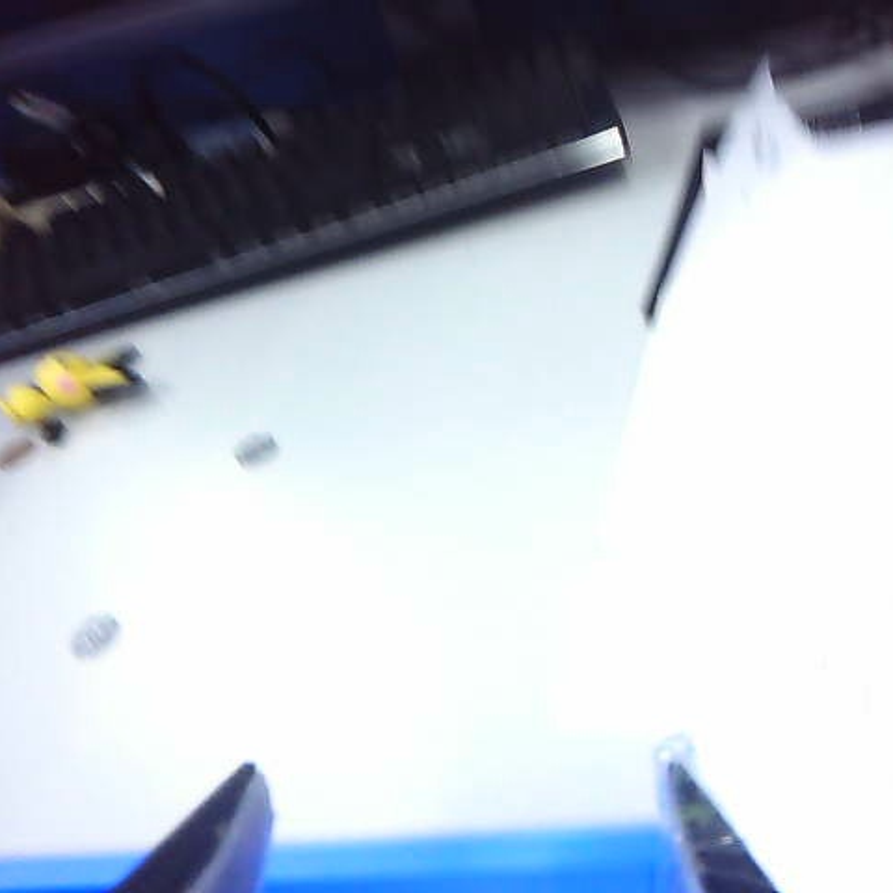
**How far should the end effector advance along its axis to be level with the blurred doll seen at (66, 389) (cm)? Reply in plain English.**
For the fingertips to be even with the blurred doll seen at (66, 389), the arm must advance 32 centimetres.

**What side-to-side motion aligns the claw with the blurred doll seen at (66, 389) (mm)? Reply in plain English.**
The TCP must translate sideways to align with the blurred doll seen at (66, 389), by 244 millimetres left.

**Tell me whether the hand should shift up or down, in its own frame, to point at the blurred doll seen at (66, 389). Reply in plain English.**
For pointing at the blurred doll seen at (66, 389), the required vertical shift in the tool frame is down.

